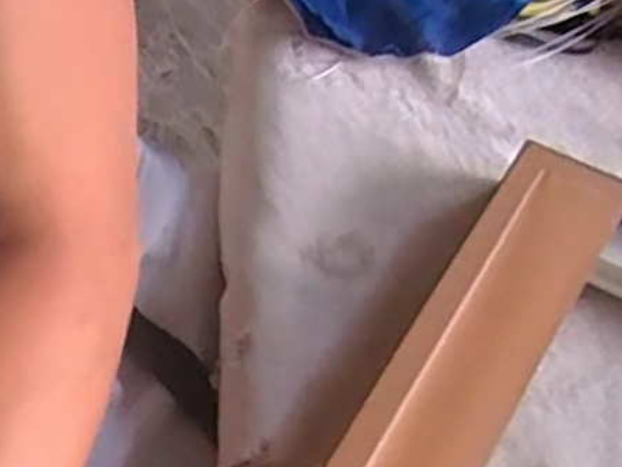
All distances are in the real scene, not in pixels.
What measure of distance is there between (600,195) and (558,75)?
0.116m

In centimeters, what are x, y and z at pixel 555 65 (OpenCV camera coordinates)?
(12.6, -8.9, 52.5)

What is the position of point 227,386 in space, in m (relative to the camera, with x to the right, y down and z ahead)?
(-0.037, 0.067, 0.390)

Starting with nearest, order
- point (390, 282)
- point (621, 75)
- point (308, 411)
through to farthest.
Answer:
1. point (308, 411)
2. point (390, 282)
3. point (621, 75)

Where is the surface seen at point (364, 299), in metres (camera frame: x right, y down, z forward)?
(0.022, 0.030, 0.411)

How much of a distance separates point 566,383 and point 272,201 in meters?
0.150

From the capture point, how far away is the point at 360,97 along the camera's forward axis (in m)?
0.489

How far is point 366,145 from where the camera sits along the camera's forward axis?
471 mm

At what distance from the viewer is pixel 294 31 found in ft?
1.664

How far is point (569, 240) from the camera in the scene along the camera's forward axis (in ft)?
1.355

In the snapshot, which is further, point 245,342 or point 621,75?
point 621,75

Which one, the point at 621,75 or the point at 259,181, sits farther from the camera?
the point at 621,75

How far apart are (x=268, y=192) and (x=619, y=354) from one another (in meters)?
0.168

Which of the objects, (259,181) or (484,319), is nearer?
(484,319)

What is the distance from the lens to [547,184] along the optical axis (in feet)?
1.406

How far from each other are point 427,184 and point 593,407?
12.7 cm

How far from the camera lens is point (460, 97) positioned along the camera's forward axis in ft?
1.637

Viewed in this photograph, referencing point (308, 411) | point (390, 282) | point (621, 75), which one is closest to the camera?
point (308, 411)

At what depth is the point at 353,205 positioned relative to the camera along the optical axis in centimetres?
44.1

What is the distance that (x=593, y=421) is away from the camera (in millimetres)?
391

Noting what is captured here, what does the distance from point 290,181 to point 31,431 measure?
0.227 m

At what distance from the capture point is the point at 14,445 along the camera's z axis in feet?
0.787

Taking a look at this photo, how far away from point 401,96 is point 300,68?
0.055 metres
